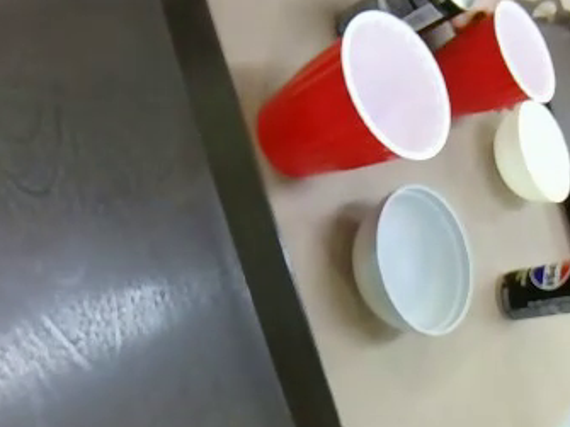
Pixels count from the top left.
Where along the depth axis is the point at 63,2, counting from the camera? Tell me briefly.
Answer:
Maybe 359 mm.
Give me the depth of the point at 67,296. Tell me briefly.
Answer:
Depth: 323 mm.
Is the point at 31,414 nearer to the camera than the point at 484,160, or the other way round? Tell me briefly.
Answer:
The point at 31,414, I think.
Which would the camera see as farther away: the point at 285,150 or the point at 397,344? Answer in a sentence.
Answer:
The point at 397,344 is more distant.
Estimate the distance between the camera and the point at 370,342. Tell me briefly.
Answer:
466 mm or so.
